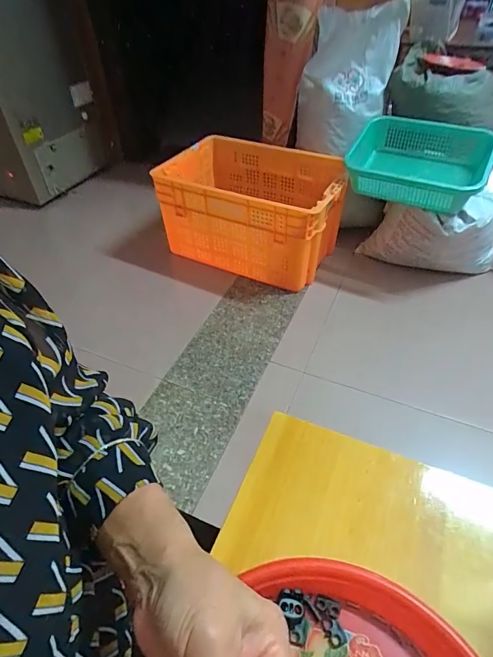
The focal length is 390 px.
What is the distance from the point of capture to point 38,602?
0.190m

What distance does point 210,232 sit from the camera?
4.380ft

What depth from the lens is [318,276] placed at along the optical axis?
1.497m

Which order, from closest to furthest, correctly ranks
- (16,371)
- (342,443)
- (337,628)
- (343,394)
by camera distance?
(16,371) < (337,628) < (342,443) < (343,394)

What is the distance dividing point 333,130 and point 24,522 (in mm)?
1466

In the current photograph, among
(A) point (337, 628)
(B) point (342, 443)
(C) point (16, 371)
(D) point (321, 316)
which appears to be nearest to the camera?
(C) point (16, 371)

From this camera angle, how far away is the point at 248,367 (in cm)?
111.3

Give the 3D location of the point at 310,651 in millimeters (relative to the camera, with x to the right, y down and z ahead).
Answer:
(45, 224, 272)

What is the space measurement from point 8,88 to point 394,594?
6.230 feet

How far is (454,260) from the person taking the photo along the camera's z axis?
134.2cm

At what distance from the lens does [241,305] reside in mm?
1321

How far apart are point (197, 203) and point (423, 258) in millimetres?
792

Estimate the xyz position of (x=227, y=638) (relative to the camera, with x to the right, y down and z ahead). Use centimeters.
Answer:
(-1.0, 16.1, 20.3)

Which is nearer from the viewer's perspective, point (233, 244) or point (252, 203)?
point (252, 203)

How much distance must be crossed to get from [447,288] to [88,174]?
168.3 cm

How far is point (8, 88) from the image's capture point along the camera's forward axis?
1.473 metres

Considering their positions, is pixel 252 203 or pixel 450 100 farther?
pixel 450 100

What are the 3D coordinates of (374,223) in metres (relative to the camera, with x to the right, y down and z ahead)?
(0.496, -0.407, 1.520)

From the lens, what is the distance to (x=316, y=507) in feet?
1.127

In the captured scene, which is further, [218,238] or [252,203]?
[218,238]

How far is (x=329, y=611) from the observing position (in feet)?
0.940

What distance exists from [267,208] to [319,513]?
3.100 ft

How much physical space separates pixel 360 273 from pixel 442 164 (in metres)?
0.460
